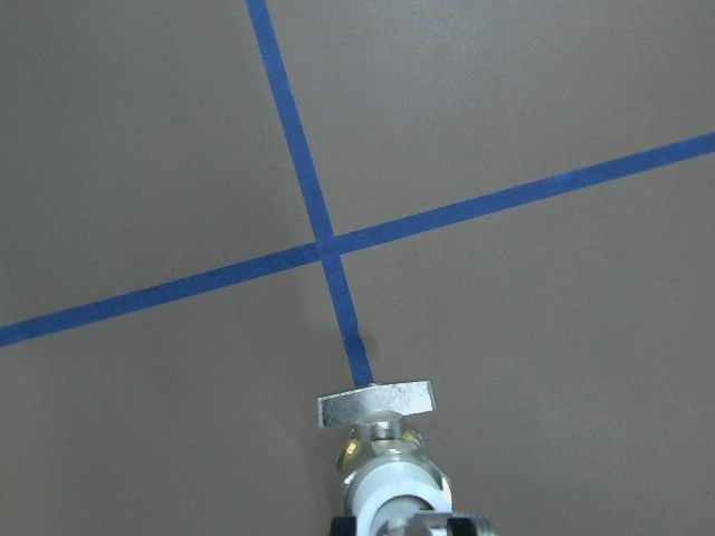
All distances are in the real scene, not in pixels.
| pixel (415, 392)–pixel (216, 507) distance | 12.9 centimeters |
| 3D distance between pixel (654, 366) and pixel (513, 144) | 13.6 centimeters |
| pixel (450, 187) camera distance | 26.9 centimeters |
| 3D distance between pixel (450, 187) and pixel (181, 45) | 16.0 centimeters |
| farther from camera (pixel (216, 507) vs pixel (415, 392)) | pixel (216, 507) |
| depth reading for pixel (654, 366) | 26.5 centimeters |
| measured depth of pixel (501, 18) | 27.1 centimeters |
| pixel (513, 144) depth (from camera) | 26.9 centimeters |
